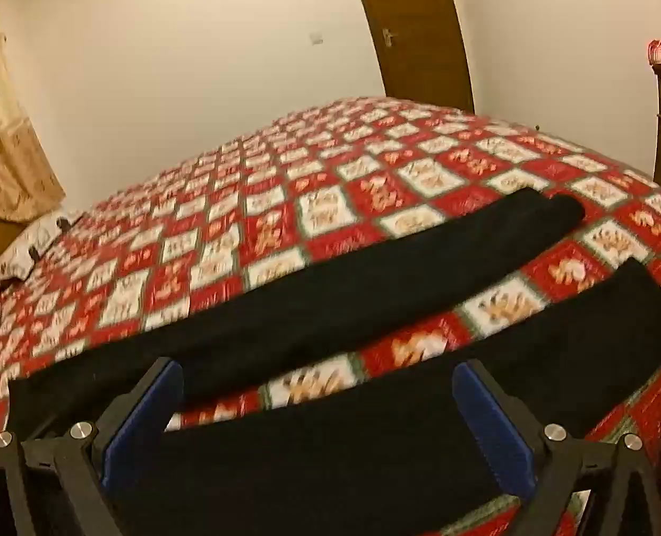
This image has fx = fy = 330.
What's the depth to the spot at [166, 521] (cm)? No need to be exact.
roughly 18 cm
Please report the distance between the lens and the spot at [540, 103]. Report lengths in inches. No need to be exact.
roughly 70 in
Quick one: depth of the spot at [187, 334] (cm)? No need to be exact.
roughly 37 cm
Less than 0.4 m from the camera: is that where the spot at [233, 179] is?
no
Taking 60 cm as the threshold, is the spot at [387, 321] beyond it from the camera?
no
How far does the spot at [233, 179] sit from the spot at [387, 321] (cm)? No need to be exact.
roughly 76 cm
